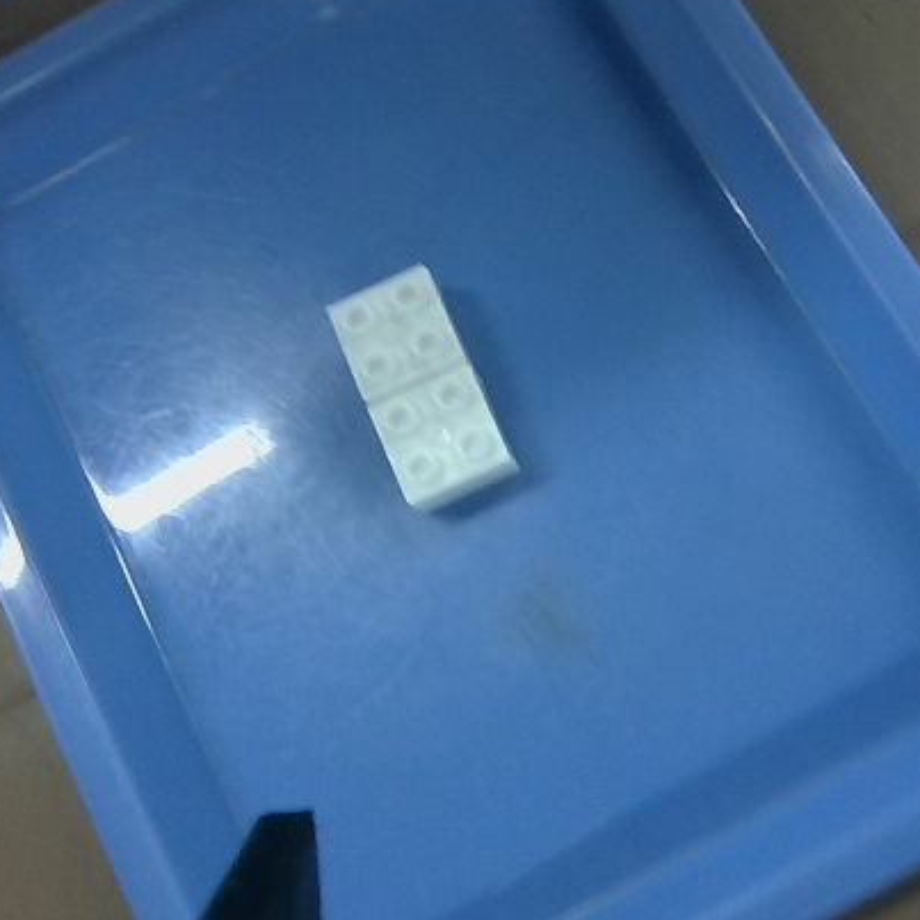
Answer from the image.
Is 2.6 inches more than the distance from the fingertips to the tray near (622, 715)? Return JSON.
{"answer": false}
